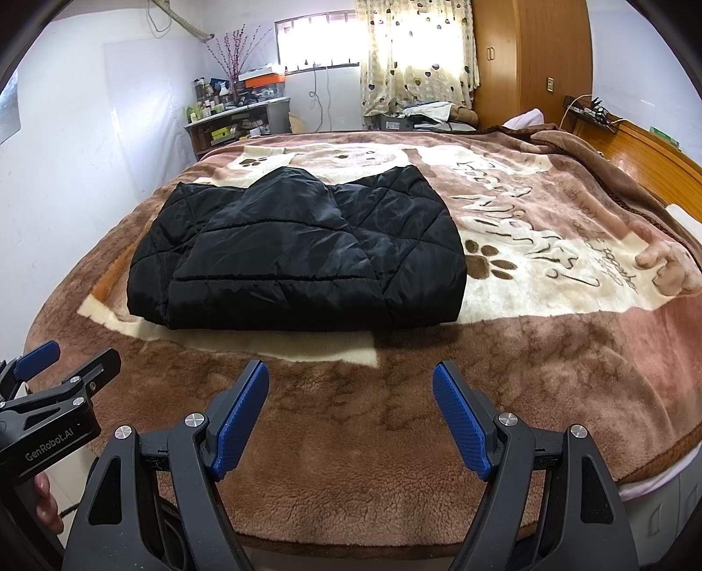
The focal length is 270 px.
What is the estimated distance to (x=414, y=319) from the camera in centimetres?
29.5

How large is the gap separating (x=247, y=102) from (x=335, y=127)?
744 millimetres

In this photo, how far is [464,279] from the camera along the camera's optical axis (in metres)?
0.29

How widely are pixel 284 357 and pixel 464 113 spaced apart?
6.458ft

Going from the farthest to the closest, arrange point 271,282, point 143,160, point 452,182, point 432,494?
point 143,160
point 452,182
point 271,282
point 432,494

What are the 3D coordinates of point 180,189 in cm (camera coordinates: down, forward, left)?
(-17.4, 35.8, 27.8)

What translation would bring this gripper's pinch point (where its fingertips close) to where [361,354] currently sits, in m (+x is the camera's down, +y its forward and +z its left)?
(0.029, 0.172, -0.012)

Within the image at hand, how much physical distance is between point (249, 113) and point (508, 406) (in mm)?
2215

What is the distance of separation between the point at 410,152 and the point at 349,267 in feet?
2.83

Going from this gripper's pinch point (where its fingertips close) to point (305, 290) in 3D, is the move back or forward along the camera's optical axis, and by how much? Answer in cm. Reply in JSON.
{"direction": "forward", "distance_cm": 15.0}

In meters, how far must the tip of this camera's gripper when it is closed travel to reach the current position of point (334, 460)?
0.15

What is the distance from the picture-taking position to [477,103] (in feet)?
4.79

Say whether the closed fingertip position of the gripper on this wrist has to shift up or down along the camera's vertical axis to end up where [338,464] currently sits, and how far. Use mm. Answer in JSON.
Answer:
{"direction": "down", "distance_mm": 120}

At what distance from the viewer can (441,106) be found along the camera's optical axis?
1.50m

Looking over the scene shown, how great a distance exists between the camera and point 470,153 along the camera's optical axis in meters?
0.93

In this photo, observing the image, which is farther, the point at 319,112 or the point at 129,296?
the point at 319,112

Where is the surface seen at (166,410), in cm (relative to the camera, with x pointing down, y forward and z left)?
(13.0, 23.5, 20.6)

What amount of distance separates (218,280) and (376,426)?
23.2 centimetres

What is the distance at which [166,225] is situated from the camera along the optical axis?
32.7 cm

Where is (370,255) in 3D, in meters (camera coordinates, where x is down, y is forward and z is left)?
(-0.045, 0.300, -0.024)

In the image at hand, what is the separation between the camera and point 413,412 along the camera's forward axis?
0.828 ft

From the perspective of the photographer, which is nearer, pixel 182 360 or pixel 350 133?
pixel 182 360

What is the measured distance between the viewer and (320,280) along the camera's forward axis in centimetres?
28.3

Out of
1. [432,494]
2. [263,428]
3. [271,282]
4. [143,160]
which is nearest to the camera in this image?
[432,494]

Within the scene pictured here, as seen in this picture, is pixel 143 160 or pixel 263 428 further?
pixel 143 160

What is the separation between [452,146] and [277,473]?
123.0cm

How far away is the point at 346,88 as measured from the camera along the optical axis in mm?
1657
